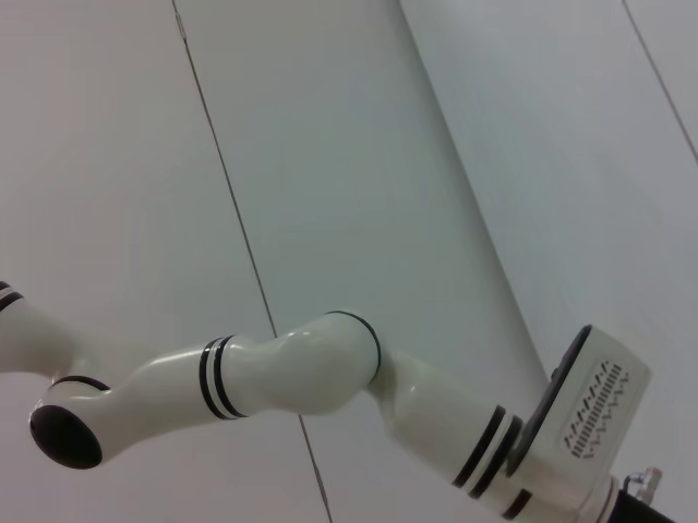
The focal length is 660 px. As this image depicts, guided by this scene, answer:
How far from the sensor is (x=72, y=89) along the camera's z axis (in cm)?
101.9

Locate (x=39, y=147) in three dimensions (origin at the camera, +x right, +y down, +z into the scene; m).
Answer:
(-0.470, -0.172, 0.991)

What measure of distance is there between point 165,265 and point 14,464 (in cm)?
33.1

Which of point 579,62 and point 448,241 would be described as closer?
point 579,62

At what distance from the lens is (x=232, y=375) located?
1.539ft

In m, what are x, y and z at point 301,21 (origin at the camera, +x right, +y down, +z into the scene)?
(-0.092, -0.407, 1.116)

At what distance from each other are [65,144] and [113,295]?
243mm

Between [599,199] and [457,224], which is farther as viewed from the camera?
[457,224]

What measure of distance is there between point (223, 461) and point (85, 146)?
0.511m

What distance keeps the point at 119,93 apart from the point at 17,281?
1.061 ft

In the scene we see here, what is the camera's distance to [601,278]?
2.680 feet

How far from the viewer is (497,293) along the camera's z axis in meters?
1.076

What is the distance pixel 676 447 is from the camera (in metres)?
0.754

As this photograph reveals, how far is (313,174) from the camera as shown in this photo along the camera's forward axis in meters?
1.067

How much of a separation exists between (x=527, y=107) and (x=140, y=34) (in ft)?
2.020

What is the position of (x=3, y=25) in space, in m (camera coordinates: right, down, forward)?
(-0.541, -0.365, 1.020)

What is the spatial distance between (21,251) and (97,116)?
234 millimetres

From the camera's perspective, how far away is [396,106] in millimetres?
1119

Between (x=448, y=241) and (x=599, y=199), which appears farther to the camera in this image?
(x=448, y=241)

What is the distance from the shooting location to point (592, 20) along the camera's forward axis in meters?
0.755

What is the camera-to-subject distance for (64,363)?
53.8 centimetres
